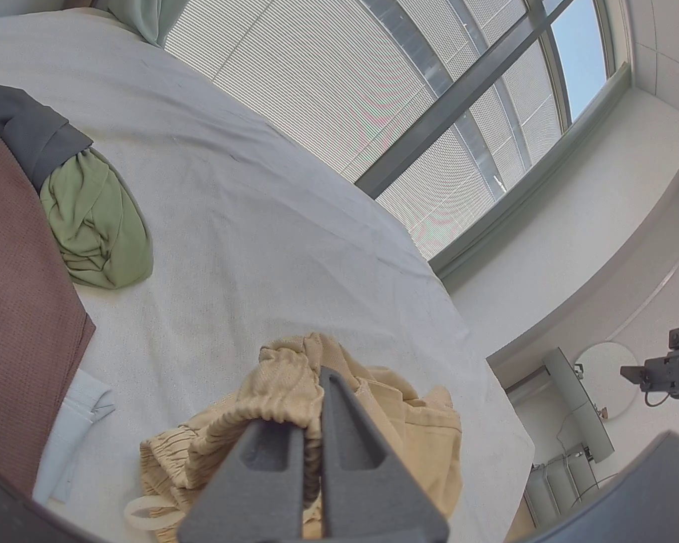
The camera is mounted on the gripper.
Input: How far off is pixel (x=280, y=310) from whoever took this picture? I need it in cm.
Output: It's about 32.2 centimeters away.
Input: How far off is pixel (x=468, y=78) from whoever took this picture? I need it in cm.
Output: It's about 115.9 centimeters away.
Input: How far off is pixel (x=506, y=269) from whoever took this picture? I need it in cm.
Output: It's about 187.9 centimeters away.
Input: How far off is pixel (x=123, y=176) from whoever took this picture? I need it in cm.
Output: It's about 23.0 centimeters away.
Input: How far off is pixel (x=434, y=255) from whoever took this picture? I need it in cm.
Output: It's about 207.9 centimeters away.
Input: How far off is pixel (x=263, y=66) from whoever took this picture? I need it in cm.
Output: It's about 85.4 centimeters away.
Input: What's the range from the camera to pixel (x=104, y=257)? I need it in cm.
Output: I'd estimate 16.2 centimeters.
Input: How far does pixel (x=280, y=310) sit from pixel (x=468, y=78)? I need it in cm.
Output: Looks like 162.7 centimeters.
